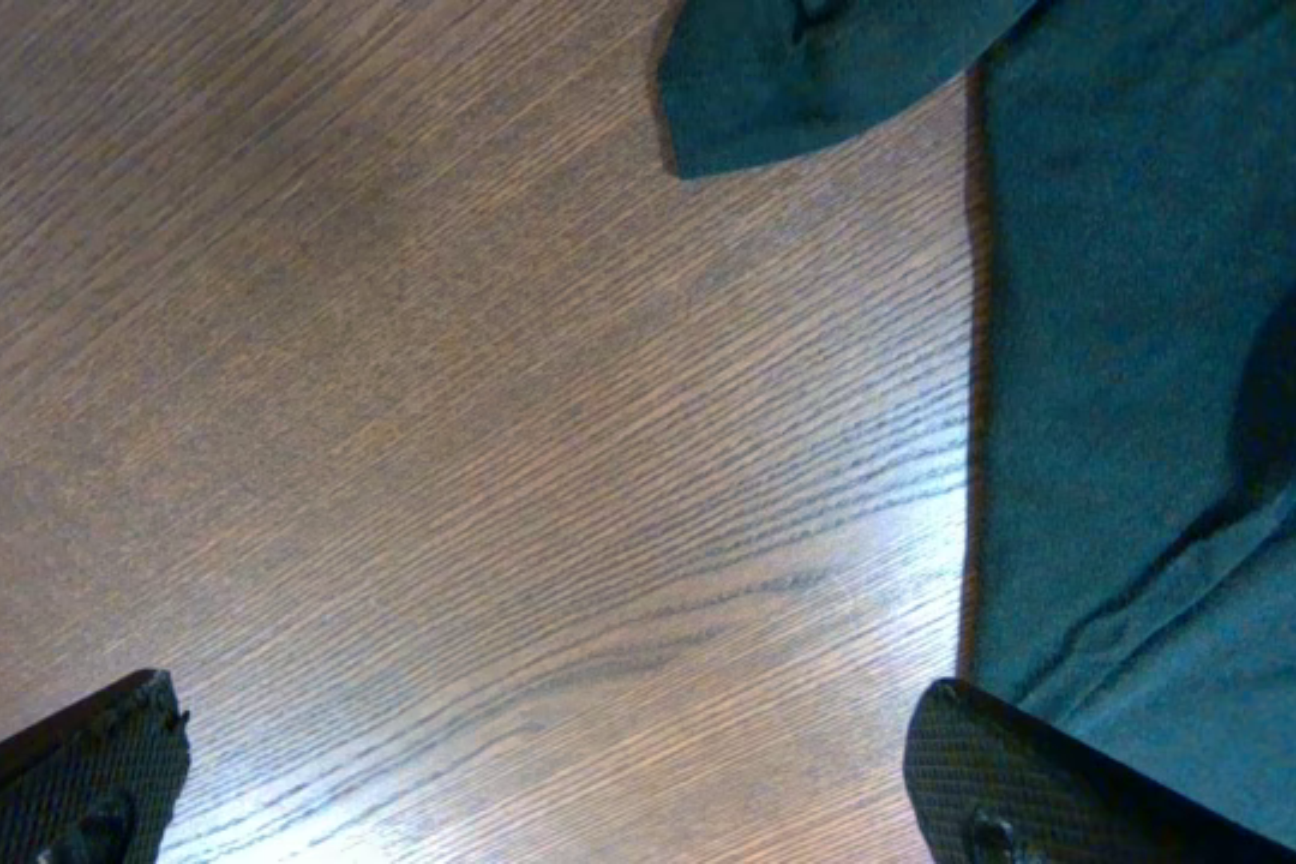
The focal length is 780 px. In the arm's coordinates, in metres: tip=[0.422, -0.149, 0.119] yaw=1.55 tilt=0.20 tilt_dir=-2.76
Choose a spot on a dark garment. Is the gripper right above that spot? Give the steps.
Dark garment: at (1146, 639)
Spot straight below the gripper: (584, 447)
Error right in the picture ≈ 0.158 m
Error up in the picture ≈ -0.051 m
Picture right, in the arm's axes = (cos(yaw), sin(yaw)) = (cos(1.55), sin(1.55)) = (0.021, 1.000)
Picture up, in the arm's axes = (-sin(yaw), cos(yaw)) = (-1.000, 0.021)
Move = error right × picture right + error up × picture up = 0.158 × (0.021, 1.000) + (-0.051) × (-1.000, 0.021) = (0.054, 0.157) m
Target = tip + move = (0.422, -0.149) + (0.054, 0.157) = (0.476, 0.008) m
Length of the move = √(0.054² + 0.157²) = 0.166 m
Lined up (within 0.02 m)? 0.166 ≥ 0.02, so no
